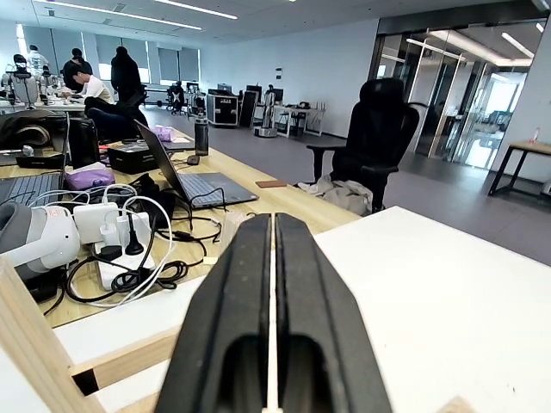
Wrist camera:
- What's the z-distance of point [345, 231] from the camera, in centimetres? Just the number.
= 77
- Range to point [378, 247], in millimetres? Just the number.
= 698
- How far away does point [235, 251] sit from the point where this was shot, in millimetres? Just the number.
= 73
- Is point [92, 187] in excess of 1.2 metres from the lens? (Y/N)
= N
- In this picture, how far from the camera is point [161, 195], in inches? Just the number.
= 33
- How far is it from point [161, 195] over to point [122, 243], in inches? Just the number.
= 12
